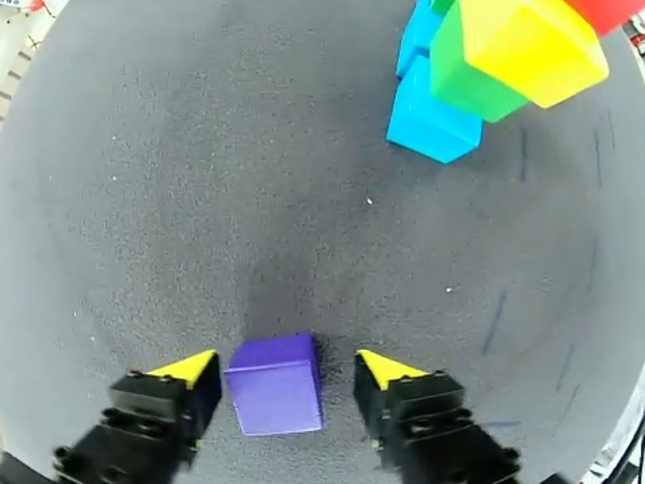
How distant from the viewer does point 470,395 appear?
0.12 m

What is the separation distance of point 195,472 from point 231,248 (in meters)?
0.14

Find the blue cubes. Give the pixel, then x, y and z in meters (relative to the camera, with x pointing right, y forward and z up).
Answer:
(434, 126), at (0.041, 0.093, 0.042)

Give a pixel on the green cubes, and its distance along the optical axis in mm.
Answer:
[472, 72], 63 mm

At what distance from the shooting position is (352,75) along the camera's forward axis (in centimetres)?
11.7

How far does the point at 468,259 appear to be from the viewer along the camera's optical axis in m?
0.12

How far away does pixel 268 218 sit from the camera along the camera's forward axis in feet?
0.38

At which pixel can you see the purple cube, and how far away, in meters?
(277,384), 0.083 meters

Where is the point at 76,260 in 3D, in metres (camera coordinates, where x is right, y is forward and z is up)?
(-0.132, 0.113, -0.009)

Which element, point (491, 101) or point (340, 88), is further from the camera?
point (340, 88)

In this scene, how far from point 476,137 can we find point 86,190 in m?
0.18

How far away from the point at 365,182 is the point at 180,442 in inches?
4.51

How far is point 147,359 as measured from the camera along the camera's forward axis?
0.373ft

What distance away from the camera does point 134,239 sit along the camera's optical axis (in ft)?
0.37

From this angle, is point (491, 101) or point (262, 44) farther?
point (262, 44)

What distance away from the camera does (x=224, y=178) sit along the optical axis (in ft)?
0.38

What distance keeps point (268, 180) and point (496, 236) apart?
4.23 inches

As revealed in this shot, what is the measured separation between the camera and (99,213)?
0.11 m

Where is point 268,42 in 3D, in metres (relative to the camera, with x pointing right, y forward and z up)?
(-0.024, 0.116, 0.100)

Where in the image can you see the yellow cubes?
(527,26)
